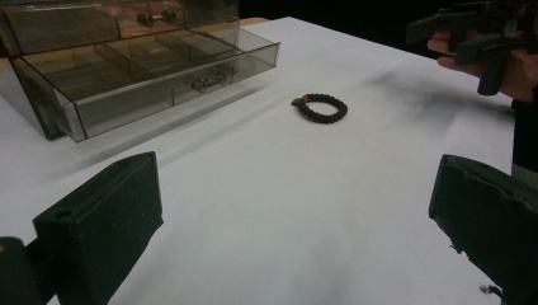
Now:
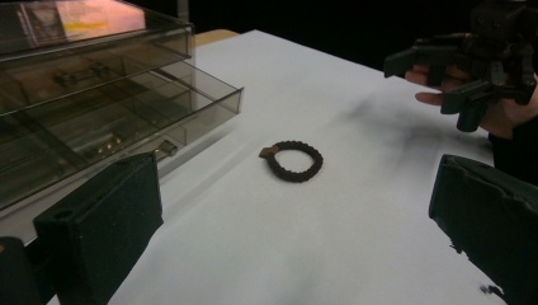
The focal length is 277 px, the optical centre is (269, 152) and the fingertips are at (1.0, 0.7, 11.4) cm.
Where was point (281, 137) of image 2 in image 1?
[310, 92]
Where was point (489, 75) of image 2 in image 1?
[502, 30]
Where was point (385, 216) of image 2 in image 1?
[401, 153]
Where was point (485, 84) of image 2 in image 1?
[497, 36]
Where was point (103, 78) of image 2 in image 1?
[172, 23]
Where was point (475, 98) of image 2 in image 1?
[487, 48]
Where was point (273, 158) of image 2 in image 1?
[303, 104]
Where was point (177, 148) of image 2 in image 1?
[226, 79]
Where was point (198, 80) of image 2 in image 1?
[241, 39]
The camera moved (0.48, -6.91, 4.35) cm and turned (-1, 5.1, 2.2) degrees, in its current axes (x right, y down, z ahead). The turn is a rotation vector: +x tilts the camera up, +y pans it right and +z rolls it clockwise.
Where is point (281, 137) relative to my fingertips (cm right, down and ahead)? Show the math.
Match in image 1: (310, 92)
Lens distortion: small
Without the rotation = (310, 92) rotated by (1, -5.1, -2.2) degrees = (283, 86)
Shift in y = 86 − 137 = -51 px
Pixels from centre = 86 − 152 = -66 px
Depth = (focal length × move down − pixels from centre × move ahead) / shift = (277 × (-6.91) − (-66) × 4.35) / (-51) = (-1914.07 − (-287.1)) / (-51) = -1626.97 / (-51) = 31.9 cm
Right of the camera = (x − centre x) × depth / focal length = (281 − 269) × 31.9 / 277 = 1.4 cm
Down from the camera = (y − centre y) × depth / focal length = (137 − 152) × 31.9 / 277 = -1.7 cm
Offset = (right, down, depth) − fingertips = (1.4, -1.7, 31.9) − (1.0, 0.7, 11.4) = (0.4, -2.4, 20.5) cm
Is that point where the fingertips would close? no
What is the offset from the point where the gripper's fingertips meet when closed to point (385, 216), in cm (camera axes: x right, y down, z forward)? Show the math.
Match in image 1: (401, 153)
Lens distortion: small
Without the rotation = (401, 153) rotated by (1, -5.1, -2.2) degrees = (372, 144)
Shift in y = 144 − 216 = -72 px
Pixels from centre = 144 − 152 = -8 px
Depth = (focal length × move down − pixels from centre × move ahead) / shift = (277 × (-6.91) − (-8) × 4.35) / (-72) = (-1914.07 − (-34.8)) / (-72) = -1879.27 / (-72) = 26.1 cm
Right of the camera = (x − centre x) × depth / focal length = (385 − 269) × 26.1 / 277 = 10.9 cm
Down from the camera = (y − centre y) × depth / focal length = (216 − 152) × 26.1 / 277 = 6.0 cm
Offset = (right, down, depth) − fingertips = (10.9, 6.0, 26.1) − (1.0, 0.7, 11.4) = (9.9, 5.3, 14.7) cm
Is that point where the fingertips would close? no
